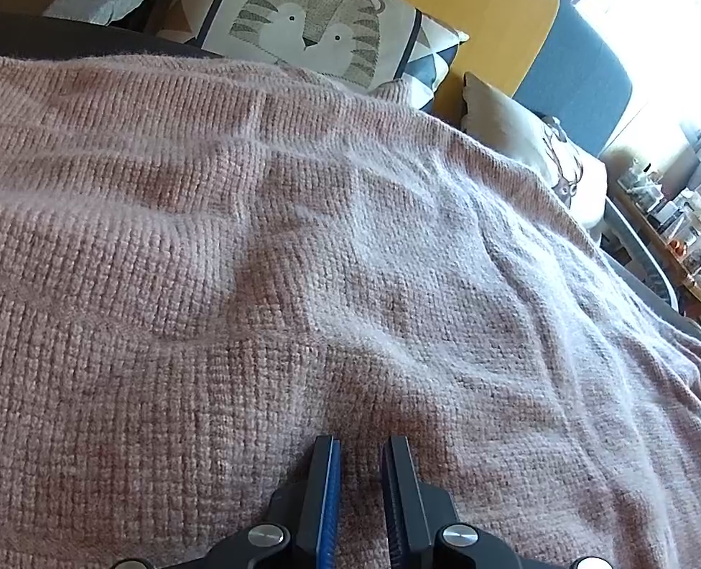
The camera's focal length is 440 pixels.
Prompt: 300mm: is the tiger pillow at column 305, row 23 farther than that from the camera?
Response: Yes

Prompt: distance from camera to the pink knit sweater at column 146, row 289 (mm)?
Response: 118

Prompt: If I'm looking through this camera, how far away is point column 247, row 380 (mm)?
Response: 112

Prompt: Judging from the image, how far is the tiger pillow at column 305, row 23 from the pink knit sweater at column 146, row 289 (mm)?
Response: 660

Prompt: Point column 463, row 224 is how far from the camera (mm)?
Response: 244

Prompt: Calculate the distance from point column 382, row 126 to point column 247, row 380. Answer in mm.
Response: 213

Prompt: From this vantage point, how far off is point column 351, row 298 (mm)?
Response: 155

